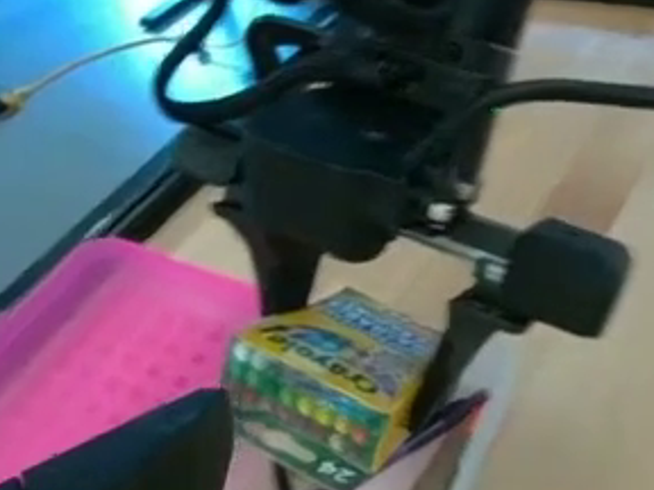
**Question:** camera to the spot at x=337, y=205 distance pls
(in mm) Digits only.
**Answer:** 236

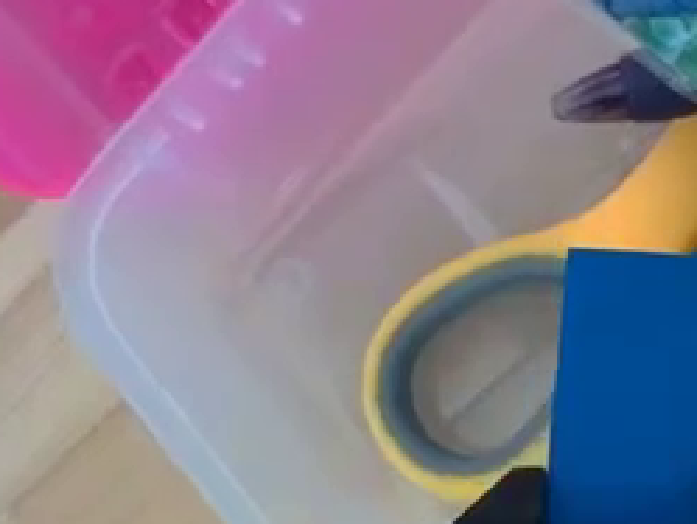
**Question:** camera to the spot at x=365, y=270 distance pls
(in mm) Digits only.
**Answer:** 168

